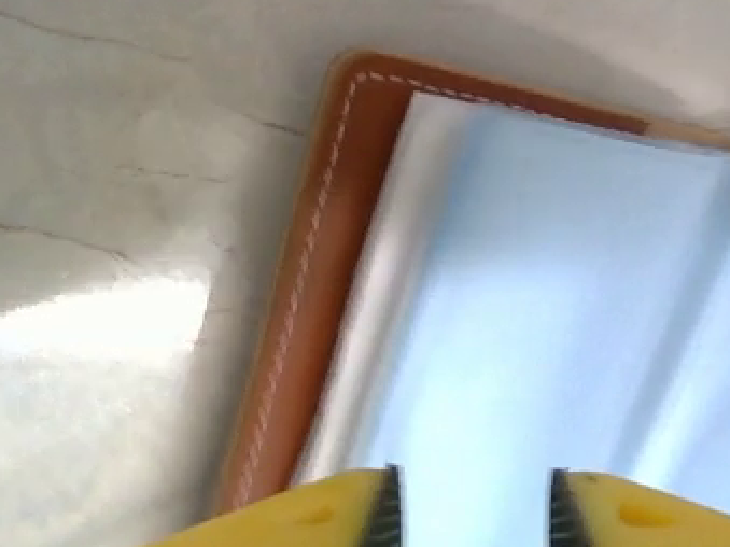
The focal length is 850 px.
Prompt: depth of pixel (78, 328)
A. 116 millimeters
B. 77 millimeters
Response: A

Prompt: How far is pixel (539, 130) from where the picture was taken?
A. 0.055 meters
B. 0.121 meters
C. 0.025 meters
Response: B

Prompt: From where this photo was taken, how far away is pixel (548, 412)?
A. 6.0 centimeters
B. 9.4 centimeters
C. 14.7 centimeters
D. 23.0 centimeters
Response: C

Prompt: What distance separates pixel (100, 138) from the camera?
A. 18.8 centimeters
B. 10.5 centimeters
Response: B

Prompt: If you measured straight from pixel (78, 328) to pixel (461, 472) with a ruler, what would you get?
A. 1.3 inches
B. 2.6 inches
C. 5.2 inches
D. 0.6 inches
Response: B

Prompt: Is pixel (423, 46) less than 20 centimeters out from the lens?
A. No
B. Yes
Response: B

